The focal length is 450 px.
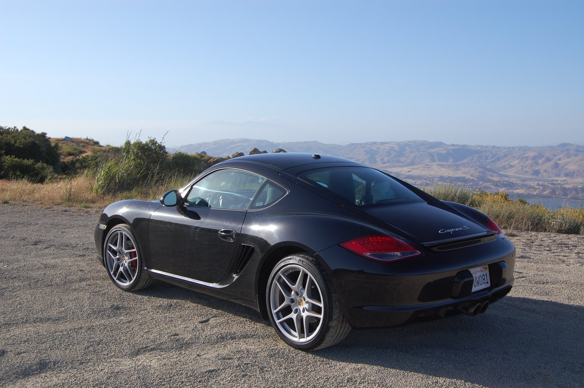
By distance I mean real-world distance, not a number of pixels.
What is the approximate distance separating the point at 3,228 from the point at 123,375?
290 inches

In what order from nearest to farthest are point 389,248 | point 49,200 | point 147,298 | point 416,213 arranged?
point 389,248
point 416,213
point 147,298
point 49,200

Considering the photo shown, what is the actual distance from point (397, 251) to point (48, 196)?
42.2 feet

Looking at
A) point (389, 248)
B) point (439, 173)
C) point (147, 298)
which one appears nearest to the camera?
point (389, 248)

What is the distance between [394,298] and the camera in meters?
2.86

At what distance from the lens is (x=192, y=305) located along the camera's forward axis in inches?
169

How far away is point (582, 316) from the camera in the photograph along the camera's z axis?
4066 millimetres

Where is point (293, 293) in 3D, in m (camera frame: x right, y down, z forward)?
(0.01, 0.71, 3.23)

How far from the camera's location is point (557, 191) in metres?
24.1

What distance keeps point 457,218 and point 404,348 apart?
3.55 feet

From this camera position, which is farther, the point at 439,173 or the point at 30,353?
the point at 439,173

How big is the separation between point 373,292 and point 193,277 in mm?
1768

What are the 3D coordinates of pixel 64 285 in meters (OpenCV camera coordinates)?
(-2.42, 0.98, 4.84)

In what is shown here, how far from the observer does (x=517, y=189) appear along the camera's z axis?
2780cm

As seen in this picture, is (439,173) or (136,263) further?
(439,173)

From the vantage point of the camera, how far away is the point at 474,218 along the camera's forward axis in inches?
153

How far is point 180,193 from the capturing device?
14.2 feet

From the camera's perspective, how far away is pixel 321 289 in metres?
3.03

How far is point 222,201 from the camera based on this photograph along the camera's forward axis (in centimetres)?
401

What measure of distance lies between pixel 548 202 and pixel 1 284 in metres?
12.3

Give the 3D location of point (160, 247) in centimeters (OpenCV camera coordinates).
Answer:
(-124, 51, 428)

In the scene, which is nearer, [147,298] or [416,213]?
[416,213]

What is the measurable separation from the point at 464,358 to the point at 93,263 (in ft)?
15.2
